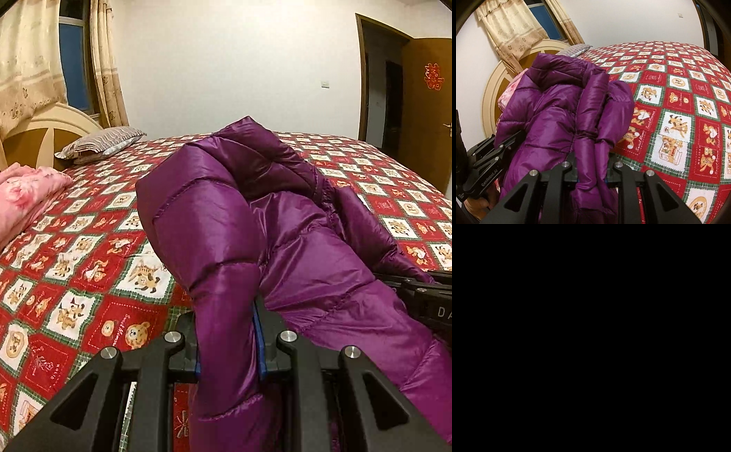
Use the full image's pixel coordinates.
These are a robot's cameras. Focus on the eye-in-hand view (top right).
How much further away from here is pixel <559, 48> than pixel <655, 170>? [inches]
Taking pixel <655, 170> as the reference, pixel <559, 48> is farther away by 48.7in.
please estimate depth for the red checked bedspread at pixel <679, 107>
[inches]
The red checked bedspread at pixel <679, 107> has a depth from the camera of 7.7in.
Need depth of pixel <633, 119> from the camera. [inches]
The estimated depth of pixel <633, 119> from the camera is 9.2in.
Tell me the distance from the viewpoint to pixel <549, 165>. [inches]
The camera sees pixel <549, 165> at a depth of 3.5in.
